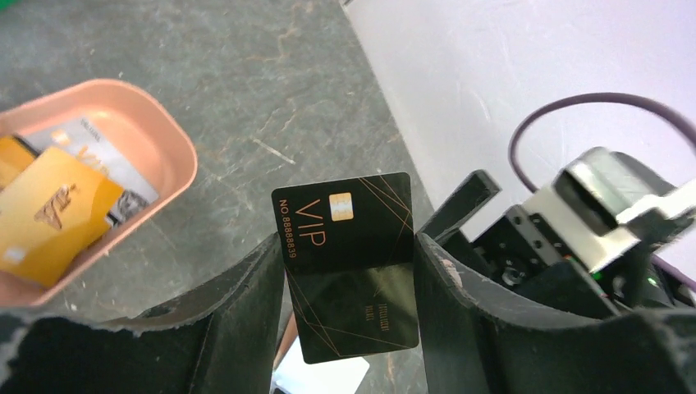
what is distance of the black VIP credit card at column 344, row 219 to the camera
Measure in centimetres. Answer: 13.5 cm
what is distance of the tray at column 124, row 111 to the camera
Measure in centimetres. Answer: 29.6 cm
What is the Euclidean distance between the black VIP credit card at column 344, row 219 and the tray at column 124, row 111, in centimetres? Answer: 26.1 cm
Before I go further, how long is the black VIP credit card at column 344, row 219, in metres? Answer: 0.052 m
